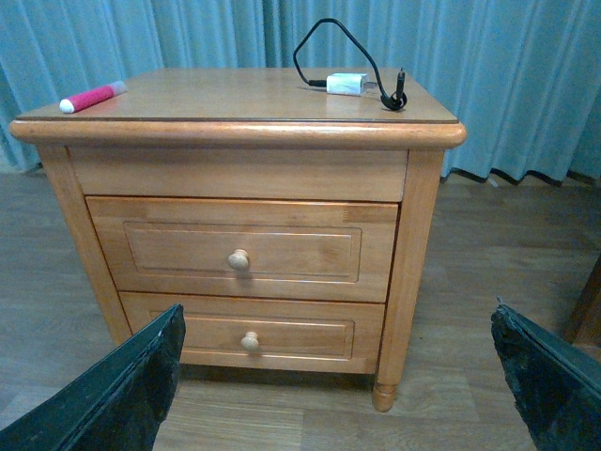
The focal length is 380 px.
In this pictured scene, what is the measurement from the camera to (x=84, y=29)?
4.245 feet

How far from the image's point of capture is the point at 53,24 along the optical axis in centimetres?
131.3

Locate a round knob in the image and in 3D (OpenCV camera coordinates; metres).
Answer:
(238, 259), at (-0.074, 0.036, 0.449)

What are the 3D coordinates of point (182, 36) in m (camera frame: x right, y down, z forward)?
(-0.391, -0.641, 1.225)

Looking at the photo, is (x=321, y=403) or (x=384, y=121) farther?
(x=321, y=403)

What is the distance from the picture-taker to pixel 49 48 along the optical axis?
136.3 cm

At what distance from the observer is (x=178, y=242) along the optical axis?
1.529ft

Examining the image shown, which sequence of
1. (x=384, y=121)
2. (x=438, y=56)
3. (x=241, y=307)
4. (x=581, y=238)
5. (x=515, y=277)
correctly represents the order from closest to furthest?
(x=384, y=121) → (x=241, y=307) → (x=515, y=277) → (x=581, y=238) → (x=438, y=56)

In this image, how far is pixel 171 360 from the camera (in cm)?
8.9

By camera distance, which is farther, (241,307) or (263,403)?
(263,403)

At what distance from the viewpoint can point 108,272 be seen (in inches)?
19.79

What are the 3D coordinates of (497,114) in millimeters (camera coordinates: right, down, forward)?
(673, -398, 1273)

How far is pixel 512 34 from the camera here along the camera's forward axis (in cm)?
114.9

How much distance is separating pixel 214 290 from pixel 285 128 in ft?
0.807

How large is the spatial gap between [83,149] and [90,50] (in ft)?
3.895

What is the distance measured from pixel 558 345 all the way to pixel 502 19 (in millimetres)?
1371

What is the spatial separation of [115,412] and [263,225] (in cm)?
37.7

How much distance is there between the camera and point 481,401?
0.642 meters
